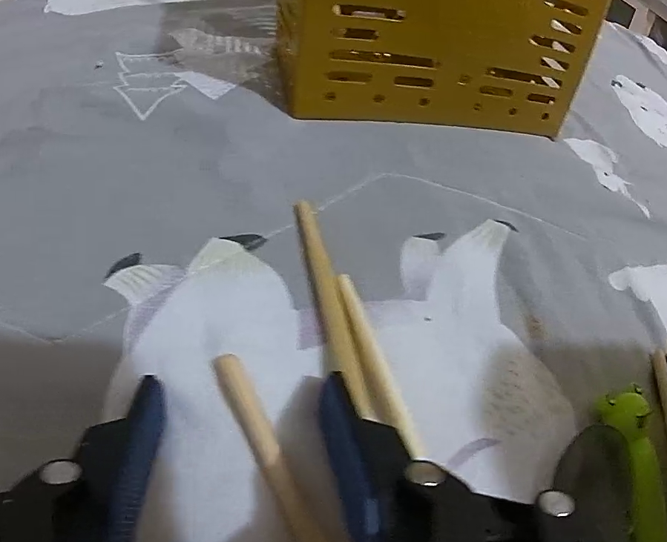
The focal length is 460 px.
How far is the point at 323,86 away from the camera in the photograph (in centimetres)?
18.8

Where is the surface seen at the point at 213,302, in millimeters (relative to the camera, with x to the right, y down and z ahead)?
(-37, 10, 137)

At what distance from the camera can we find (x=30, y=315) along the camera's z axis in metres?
0.121

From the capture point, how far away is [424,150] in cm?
19.7

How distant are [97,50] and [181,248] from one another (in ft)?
0.521

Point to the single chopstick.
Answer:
(286, 493)

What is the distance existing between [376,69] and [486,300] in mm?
107

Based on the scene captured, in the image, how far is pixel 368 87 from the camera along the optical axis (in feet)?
0.629

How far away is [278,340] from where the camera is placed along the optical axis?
0.133 metres

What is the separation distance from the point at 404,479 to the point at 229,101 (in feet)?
0.574

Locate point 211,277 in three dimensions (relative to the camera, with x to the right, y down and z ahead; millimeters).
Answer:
(-38, 2, 142)

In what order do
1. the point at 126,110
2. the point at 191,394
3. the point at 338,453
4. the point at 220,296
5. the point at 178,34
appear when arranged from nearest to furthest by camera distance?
1. the point at 338,453
2. the point at 191,394
3. the point at 220,296
4. the point at 126,110
5. the point at 178,34

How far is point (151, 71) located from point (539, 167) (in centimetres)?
19.9

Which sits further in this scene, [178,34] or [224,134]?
[178,34]

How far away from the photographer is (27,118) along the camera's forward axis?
174 mm

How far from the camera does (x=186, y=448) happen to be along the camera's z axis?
0.110 meters

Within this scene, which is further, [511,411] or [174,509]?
[511,411]

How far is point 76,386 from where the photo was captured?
0.370 feet
